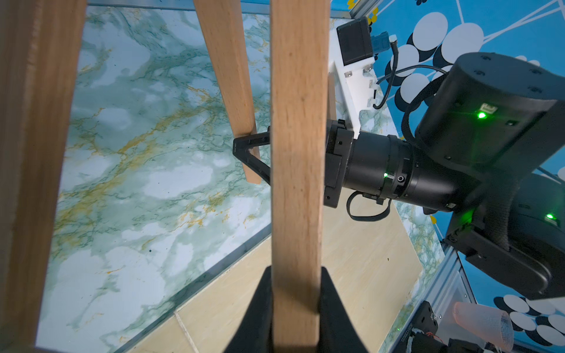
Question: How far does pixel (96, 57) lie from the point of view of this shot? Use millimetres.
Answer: 255

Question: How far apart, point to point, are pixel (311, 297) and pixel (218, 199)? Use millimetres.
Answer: 252

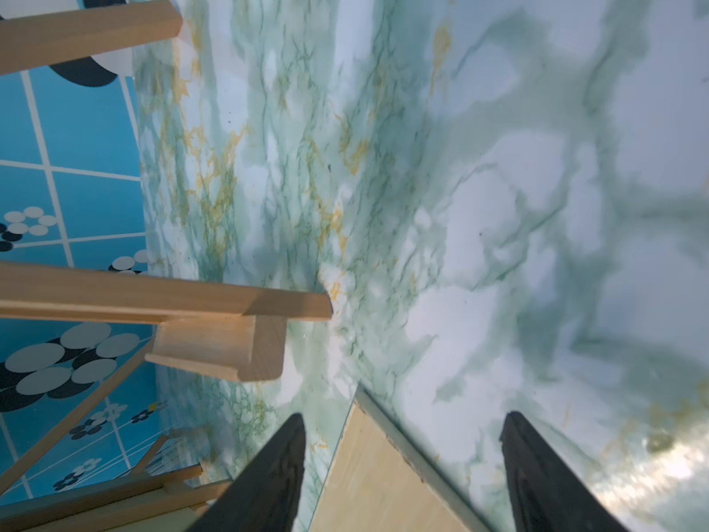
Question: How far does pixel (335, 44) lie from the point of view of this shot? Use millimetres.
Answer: 136

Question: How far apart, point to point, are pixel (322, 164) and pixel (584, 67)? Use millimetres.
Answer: 116

